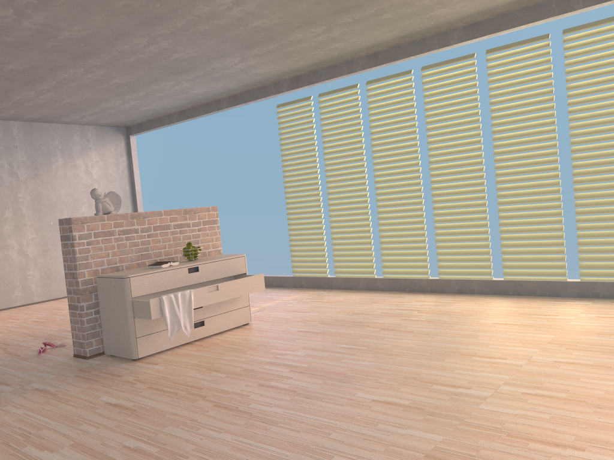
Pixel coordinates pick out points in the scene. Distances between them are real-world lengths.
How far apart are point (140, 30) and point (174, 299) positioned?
83.9 inches

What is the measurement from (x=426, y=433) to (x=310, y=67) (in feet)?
14.7

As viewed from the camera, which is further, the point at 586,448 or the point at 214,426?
the point at 214,426

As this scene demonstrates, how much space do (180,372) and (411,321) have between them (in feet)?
5.95

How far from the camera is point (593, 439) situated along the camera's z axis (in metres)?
2.01

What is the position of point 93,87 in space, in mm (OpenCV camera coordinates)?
(-2306, -1542, 5735)

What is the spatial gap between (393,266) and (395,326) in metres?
1.59

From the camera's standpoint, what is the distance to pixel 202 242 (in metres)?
4.82

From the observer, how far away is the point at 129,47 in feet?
14.9

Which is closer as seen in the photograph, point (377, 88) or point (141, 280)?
point (141, 280)

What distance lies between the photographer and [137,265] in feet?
14.1

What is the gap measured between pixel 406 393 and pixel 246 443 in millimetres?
857

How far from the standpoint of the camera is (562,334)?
3.42 metres

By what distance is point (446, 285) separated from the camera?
17.0ft

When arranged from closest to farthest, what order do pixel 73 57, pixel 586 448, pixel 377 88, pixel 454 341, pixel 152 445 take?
1. pixel 586 448
2. pixel 152 445
3. pixel 454 341
4. pixel 73 57
5. pixel 377 88

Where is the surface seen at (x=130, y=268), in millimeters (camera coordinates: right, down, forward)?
(-1410, 304, 4246)

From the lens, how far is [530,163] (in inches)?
181

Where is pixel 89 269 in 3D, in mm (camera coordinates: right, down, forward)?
(-1628, 299, 3982)

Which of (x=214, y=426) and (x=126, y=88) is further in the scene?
(x=126, y=88)

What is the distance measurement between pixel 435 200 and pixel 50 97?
4397 mm

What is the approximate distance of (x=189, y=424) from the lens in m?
2.52

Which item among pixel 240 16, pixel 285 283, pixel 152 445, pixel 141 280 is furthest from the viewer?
pixel 285 283

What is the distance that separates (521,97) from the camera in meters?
4.61
